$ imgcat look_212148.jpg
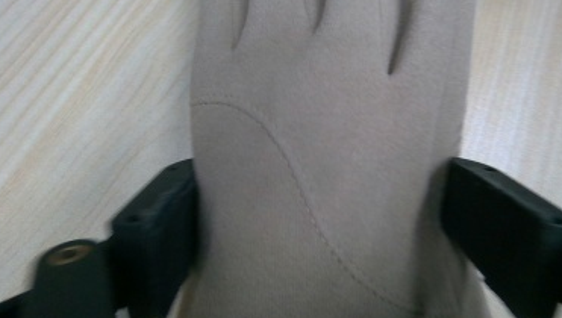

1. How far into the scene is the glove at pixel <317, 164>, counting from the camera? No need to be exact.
Around 9 cm.
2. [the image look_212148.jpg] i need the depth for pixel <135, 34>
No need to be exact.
Around 13 cm.
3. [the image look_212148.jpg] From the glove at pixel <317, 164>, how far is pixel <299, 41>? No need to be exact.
Around 4 cm.
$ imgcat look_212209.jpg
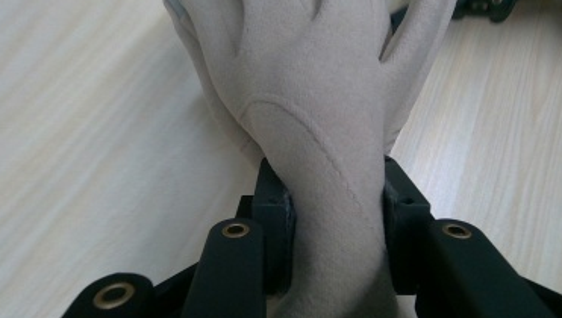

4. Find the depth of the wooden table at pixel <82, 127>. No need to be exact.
Around 18 cm.
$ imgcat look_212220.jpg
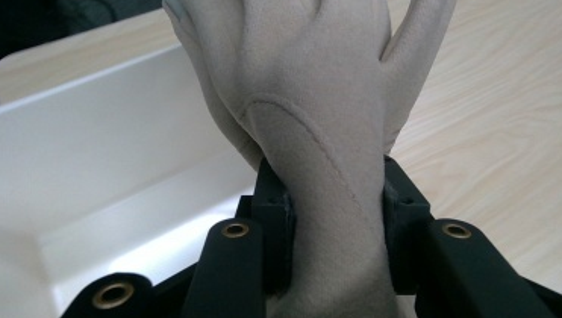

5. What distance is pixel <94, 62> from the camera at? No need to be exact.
Around 38 cm.
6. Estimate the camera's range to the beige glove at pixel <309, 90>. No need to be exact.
Around 9 cm.
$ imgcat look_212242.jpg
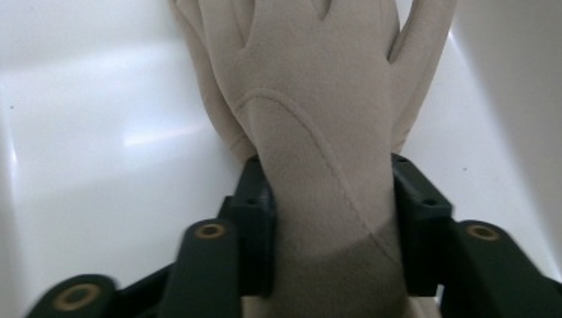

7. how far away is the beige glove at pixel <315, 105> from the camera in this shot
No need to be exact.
Around 8 cm.
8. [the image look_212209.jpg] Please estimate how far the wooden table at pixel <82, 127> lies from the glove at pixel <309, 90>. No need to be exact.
Around 15 cm.
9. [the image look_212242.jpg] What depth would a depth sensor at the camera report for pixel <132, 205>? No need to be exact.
Around 14 cm.
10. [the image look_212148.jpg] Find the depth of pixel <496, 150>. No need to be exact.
Around 11 cm.
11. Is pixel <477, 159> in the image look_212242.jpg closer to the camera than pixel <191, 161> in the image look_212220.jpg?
Yes.
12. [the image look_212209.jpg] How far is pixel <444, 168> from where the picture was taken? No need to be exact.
Around 20 cm.
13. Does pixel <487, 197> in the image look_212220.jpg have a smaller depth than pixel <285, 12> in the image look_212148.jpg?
No.
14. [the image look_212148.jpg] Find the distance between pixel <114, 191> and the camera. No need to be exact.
Around 11 cm.
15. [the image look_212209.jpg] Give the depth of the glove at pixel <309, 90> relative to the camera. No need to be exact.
Around 8 cm.
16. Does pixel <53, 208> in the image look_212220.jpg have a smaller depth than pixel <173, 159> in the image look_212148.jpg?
No.
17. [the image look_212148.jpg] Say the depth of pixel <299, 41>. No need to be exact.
Around 10 cm.
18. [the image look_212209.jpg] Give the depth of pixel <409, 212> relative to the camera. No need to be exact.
Around 8 cm.
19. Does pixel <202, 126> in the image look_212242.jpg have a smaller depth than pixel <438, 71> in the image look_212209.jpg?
Yes.
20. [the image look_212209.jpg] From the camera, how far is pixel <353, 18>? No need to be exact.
Around 9 cm.
